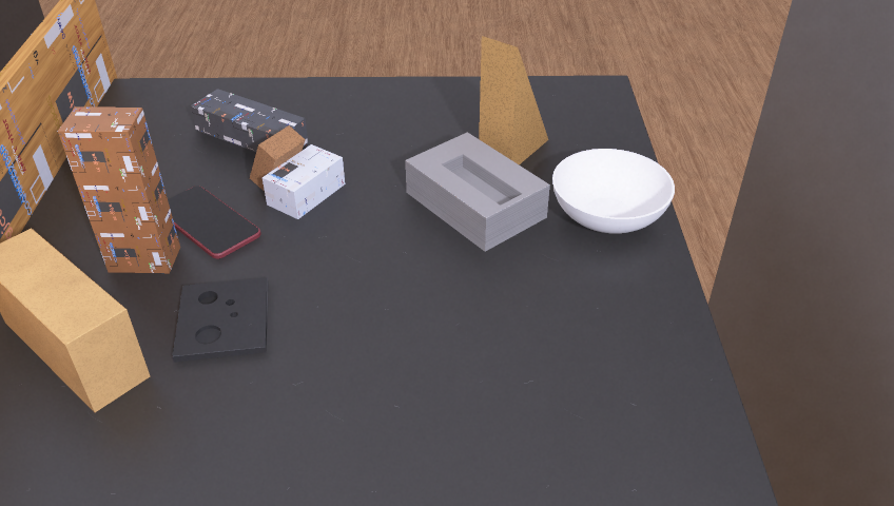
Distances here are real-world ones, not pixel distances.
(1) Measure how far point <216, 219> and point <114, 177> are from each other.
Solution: 17.8 cm.
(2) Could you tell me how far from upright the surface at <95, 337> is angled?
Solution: 0 degrees.
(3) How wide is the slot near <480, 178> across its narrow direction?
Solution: 3.8 cm.
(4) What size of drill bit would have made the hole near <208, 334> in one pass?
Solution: 2.9 cm.
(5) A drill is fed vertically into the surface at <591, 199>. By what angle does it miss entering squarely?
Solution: 5 degrees.
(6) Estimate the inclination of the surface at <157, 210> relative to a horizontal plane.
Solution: 90 degrees.
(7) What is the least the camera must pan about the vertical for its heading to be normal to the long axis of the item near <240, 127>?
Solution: 31 degrees.
